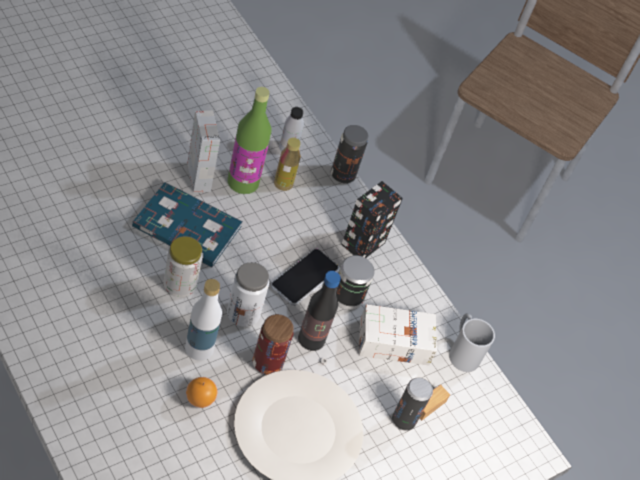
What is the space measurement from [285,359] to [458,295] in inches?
59.35

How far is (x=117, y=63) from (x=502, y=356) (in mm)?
1586

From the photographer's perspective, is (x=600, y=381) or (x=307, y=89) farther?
(x=307, y=89)

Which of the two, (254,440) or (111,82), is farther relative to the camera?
(111,82)

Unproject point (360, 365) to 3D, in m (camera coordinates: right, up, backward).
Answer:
(0.086, -0.268, -2.430)

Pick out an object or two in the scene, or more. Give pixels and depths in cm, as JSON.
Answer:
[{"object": "box", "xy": [397, 335], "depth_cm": 242.0}]

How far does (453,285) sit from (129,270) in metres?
1.581

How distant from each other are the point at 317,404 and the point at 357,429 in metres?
0.098

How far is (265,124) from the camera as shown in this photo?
2.505 meters

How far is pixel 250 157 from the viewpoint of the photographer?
2555 mm

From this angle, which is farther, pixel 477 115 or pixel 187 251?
pixel 477 115

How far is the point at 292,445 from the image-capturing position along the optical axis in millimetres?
2279

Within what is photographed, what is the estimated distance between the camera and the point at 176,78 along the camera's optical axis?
2842 mm

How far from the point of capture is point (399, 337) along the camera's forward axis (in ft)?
7.934

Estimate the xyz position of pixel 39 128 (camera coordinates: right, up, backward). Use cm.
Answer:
(-65.5, 26.0, -265.9)

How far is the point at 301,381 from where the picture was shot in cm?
236.4

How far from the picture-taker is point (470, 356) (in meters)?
2.423

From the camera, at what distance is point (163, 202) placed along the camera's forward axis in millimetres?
2573
